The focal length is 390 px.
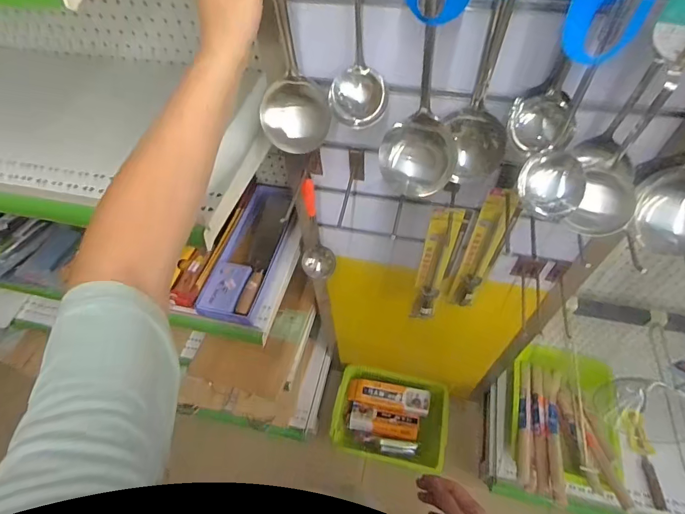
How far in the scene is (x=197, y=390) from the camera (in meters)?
1.307

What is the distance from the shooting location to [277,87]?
0.507 m

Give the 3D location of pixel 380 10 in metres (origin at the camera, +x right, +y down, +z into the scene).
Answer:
(0.042, -0.275, 0.435)

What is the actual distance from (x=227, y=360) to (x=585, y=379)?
1018 mm

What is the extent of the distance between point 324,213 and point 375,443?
94.1 cm

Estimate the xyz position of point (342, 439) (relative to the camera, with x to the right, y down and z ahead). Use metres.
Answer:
(0.001, 0.619, 1.324)

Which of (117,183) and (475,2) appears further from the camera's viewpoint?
(475,2)

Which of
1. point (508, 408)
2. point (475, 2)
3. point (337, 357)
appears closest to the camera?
point (475, 2)

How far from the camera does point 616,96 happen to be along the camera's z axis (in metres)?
0.439

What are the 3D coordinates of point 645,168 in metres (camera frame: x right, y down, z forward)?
(0.335, -0.097, 0.430)

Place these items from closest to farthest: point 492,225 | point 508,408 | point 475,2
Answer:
point 475,2
point 492,225
point 508,408

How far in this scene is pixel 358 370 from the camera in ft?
4.607

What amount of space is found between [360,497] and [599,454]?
0.725m

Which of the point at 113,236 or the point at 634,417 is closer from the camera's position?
the point at 113,236

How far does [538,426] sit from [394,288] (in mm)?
609

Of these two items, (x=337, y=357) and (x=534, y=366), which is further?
(x=337, y=357)

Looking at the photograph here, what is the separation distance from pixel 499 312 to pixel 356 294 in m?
0.498

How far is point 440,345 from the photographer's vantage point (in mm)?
1390

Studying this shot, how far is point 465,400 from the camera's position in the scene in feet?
4.406

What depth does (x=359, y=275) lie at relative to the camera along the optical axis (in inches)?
56.87

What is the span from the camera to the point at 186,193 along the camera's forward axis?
1.130ft

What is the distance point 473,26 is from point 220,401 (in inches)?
49.62

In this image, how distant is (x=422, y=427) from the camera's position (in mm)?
1311
